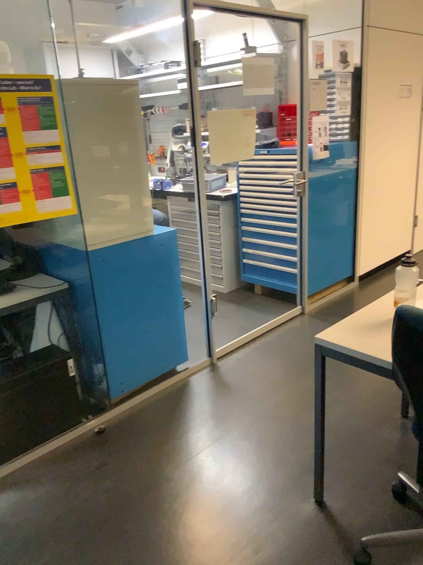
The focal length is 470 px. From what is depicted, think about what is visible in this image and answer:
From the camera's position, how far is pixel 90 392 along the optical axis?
264cm

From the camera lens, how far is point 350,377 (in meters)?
2.75

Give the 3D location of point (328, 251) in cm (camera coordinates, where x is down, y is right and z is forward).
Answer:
(-21, 99, 393)

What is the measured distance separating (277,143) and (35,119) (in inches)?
104

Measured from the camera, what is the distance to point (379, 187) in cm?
427

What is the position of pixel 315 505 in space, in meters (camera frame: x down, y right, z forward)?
(0.91, 0.41, 1.85)

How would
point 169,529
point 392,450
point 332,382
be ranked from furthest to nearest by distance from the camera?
point 332,382
point 392,450
point 169,529

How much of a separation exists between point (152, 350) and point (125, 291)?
432 millimetres

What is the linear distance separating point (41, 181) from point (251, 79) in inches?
60.4

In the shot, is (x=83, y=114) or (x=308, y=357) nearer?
(x=83, y=114)

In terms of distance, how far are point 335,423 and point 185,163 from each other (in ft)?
9.70

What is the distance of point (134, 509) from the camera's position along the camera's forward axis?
6.25 feet

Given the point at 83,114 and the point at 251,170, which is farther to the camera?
the point at 251,170

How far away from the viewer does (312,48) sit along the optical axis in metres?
3.26

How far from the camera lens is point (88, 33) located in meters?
2.22

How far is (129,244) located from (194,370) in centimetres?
94

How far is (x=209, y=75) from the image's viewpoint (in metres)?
4.23

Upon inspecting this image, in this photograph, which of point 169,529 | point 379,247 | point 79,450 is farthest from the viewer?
point 379,247

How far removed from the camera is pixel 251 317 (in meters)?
3.69

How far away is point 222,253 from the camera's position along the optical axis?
13.9 ft

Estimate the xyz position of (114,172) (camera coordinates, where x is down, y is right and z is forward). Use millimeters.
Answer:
(-518, -478, 2330)

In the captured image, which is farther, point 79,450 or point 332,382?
point 332,382

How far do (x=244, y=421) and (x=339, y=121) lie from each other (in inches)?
96.0
